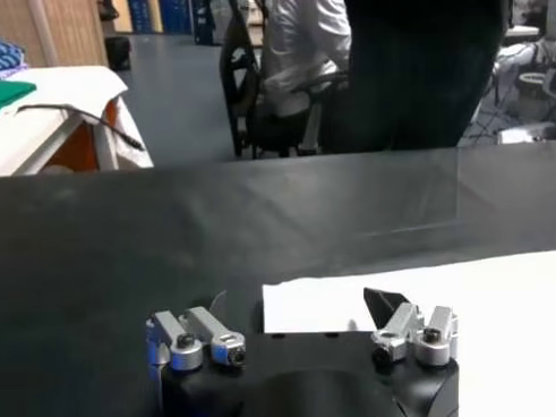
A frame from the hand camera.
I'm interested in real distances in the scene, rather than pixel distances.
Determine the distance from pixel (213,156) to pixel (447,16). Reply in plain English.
Best guess: 1.743 metres.
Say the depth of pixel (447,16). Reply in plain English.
The camera is 0.765 metres from pixel (447,16).
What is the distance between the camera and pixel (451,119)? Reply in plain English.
The depth is 0.890 metres.
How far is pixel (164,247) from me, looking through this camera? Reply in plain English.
Depth: 0.296 metres.
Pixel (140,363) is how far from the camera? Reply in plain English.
The depth is 0.211 metres.
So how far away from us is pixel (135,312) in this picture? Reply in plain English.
Approximately 0.243 metres.
